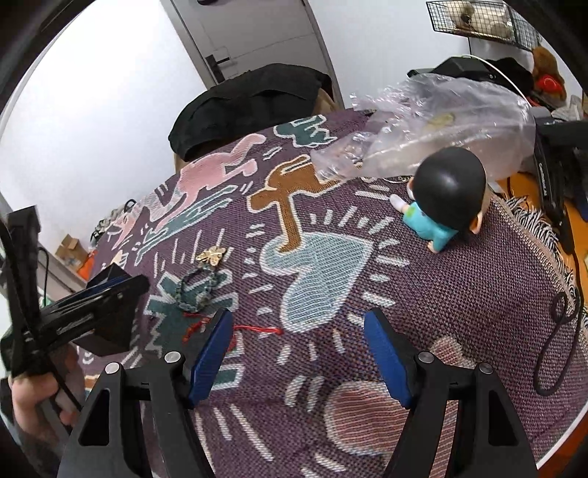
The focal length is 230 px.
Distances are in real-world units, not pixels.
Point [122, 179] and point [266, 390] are 2029 mm apart.
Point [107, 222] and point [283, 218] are 1997 mm apart.
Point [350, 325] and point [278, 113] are 542 mm apart.
